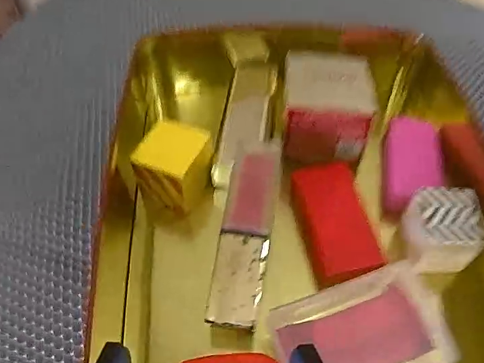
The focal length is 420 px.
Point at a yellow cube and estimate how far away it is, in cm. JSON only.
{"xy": [172, 160], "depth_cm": 18.7}
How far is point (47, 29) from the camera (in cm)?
33.2
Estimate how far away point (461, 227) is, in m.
0.157
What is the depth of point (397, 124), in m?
0.210
